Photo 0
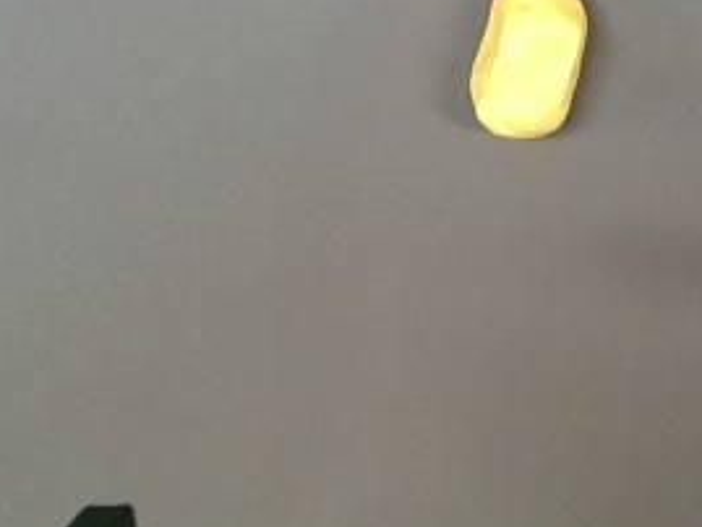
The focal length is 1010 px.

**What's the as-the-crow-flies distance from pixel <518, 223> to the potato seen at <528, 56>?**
11.7 centimetres

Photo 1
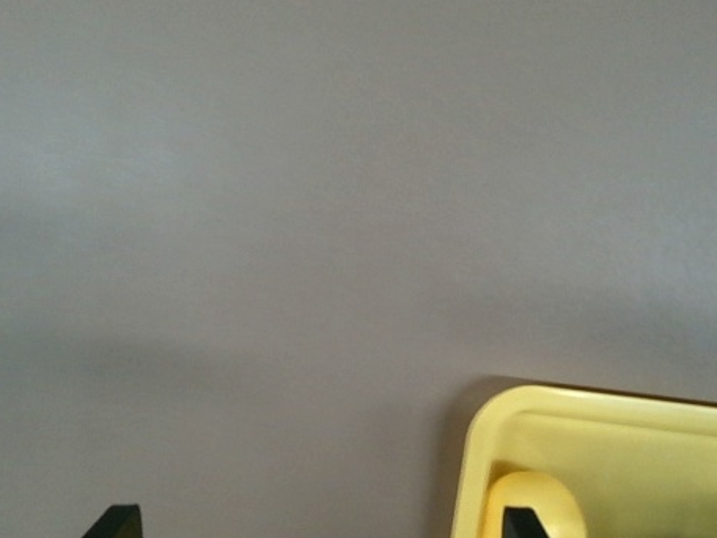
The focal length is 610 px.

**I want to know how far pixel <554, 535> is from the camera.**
34.8 centimetres

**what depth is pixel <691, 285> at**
36.9 centimetres

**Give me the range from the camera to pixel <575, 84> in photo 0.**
54.9 centimetres

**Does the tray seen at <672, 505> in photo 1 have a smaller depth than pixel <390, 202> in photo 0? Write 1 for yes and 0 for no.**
1

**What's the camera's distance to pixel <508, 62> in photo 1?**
37.0 centimetres

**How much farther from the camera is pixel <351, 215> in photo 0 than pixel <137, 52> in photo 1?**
25.2 centimetres

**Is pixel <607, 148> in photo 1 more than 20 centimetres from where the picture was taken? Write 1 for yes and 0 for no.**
1

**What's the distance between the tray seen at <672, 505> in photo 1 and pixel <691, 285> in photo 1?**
13.9 centimetres

